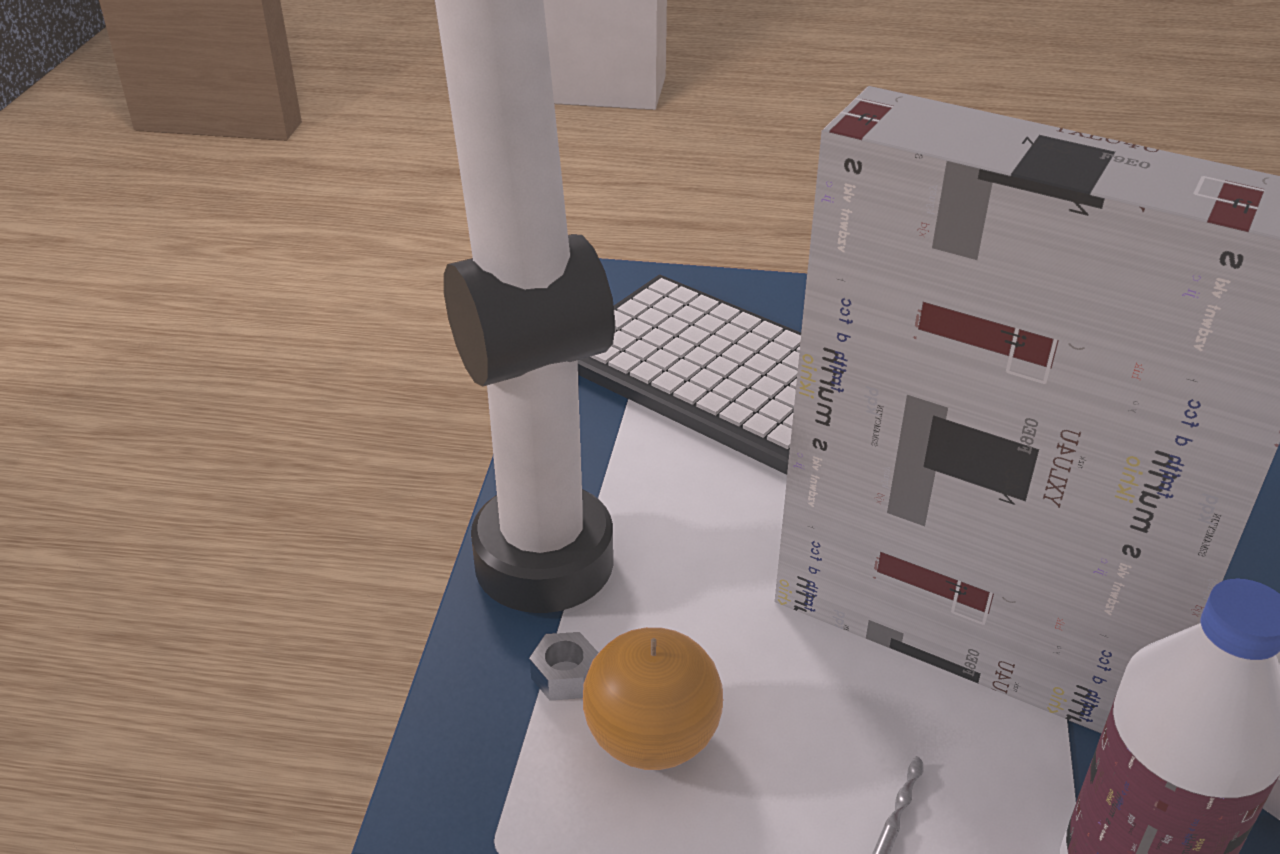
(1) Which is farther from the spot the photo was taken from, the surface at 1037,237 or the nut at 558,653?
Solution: nut at 558,653
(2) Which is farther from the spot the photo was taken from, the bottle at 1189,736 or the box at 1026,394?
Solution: box
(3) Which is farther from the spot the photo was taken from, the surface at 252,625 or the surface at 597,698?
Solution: surface at 252,625
